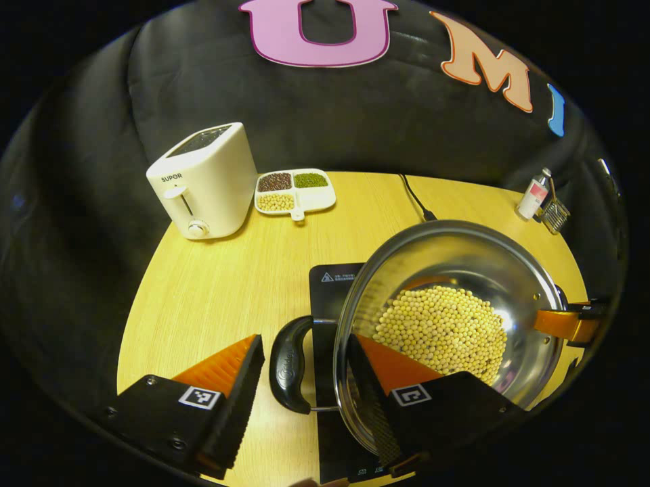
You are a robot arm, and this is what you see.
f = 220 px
What is the depth value of the surface at (238, 155) in mm? No need to be exact.
Answer:
Roughly 311 mm.
What's the camera depth reading for the white toaster at (204, 179) in mm? No need to be exact.
Answer:
Roughly 227 mm.
depth check: the wooden table at (207, 284) vs the steel pot at (479, 270), which is farther
Answer:
The wooden table.
In this picture, how far from the camera is the black induction cooktop at (326, 284) in mm? No need to be exact.
Answer:
Roughly 231 mm.
how far away is the surface at (218, 399) from the camera in this shot
Give it in mm. No need to be exact.
Answer:
Roughly 56 mm.
Let me know the depth of the surface at (158, 147). Give it in mm. No need to be exact.
Answer:
Roughly 347 mm.
Tell me the distance between the camera and the surface at (313, 379). Give it in mm. No need to be exact.
Answer:
Roughly 175 mm.
Can you tell how far the surface at (153, 126) is from the camera in mm? No need to be exact.
Answer:
Roughly 301 mm.
